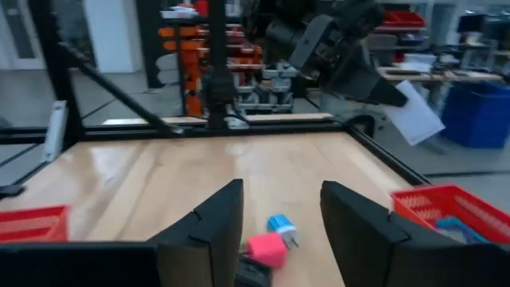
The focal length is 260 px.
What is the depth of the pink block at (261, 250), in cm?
30.0
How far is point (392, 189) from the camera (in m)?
0.459
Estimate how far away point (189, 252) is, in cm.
4.7
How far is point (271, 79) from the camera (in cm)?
225.6
